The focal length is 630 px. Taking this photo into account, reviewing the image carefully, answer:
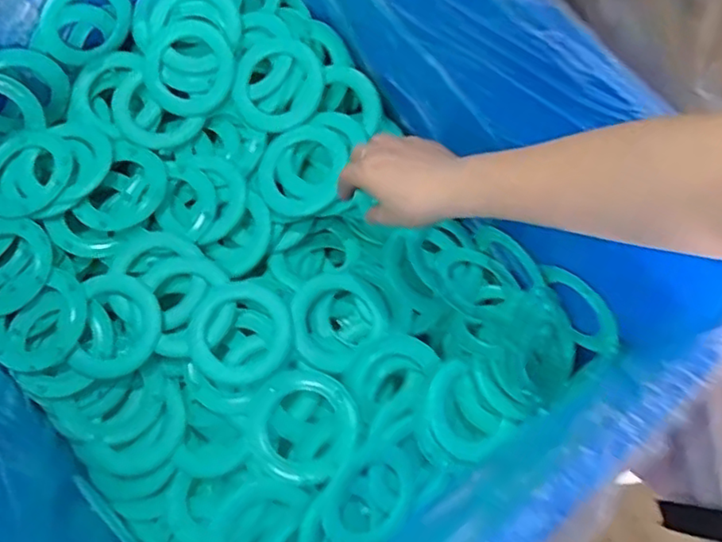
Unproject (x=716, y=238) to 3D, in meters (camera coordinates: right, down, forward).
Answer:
(0.192, -0.018, 0.338)

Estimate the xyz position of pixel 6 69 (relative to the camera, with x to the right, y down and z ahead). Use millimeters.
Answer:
(-391, -222, 691)

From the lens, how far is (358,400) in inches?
24.94

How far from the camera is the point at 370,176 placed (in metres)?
0.504

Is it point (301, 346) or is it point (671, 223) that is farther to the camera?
point (301, 346)

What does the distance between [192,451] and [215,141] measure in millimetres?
346

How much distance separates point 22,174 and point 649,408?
67.0 cm

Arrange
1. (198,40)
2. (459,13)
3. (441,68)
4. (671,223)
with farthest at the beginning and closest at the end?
(198,40)
(441,68)
(459,13)
(671,223)

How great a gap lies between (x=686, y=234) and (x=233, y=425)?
456 millimetres

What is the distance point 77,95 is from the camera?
0.738 metres

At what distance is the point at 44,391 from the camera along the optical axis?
25.04 inches

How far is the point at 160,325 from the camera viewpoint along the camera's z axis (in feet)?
2.127

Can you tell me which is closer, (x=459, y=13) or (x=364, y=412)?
(x=459, y=13)

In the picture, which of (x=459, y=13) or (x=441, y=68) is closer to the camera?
(x=459, y=13)

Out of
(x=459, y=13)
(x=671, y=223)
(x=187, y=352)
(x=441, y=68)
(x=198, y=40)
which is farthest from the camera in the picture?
(x=198, y=40)

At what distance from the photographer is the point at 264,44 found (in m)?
0.716

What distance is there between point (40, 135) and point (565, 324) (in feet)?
2.040

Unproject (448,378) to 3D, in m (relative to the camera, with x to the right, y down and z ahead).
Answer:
(0.091, 0.112, 0.651)

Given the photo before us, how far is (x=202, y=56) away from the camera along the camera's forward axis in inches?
28.31

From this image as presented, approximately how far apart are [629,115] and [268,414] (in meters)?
0.418

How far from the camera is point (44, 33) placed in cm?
68.7

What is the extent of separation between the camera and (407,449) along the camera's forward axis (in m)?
0.619

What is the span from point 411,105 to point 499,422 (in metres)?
0.344
